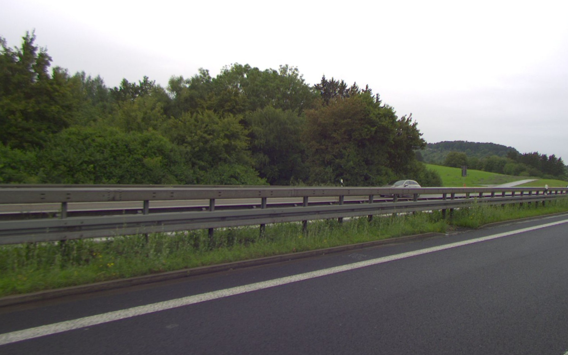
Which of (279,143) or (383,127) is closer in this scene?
(383,127)

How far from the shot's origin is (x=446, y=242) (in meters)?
9.49

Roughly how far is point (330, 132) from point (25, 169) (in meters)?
26.4

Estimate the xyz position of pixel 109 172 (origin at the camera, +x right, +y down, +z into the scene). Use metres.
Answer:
(-10.18, -0.27, 22.15)

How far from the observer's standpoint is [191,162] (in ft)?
87.5

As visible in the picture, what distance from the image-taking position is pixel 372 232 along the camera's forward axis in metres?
10.2

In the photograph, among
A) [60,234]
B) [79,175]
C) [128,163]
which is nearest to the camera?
[60,234]

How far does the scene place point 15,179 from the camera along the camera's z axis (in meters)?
19.1

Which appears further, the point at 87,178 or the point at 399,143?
the point at 399,143

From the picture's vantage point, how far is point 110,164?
22150 millimetres

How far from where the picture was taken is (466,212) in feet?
46.6

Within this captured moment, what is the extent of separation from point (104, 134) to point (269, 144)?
2297 cm

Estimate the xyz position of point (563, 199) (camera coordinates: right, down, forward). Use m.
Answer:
(16.55, 1.23, 22.38)

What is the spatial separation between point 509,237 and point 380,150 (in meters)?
29.1

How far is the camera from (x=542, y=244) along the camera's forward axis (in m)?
9.29

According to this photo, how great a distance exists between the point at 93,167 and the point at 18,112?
6.16m

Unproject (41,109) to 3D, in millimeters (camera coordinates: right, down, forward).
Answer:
(-13342, -3584, 20857)

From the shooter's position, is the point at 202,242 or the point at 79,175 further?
the point at 79,175

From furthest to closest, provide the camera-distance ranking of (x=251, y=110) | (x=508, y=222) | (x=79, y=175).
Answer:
(x=251, y=110)
(x=79, y=175)
(x=508, y=222)

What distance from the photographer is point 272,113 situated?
42.8 meters

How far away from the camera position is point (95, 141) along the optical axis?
877 inches

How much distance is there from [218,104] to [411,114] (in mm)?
23391

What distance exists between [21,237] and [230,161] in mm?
23064
